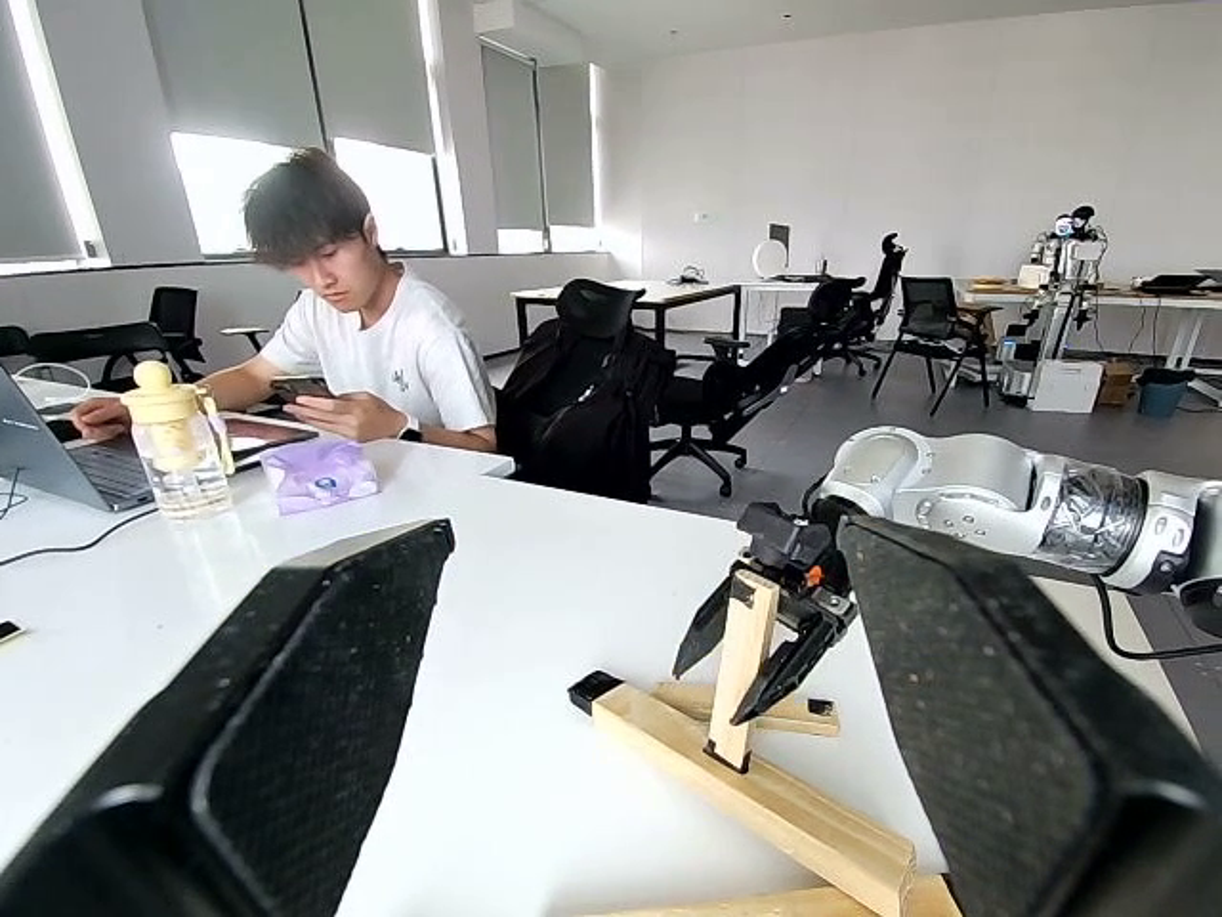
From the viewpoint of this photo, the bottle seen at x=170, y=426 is 66 centimeters away.
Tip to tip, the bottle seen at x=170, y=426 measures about 18 centimeters.
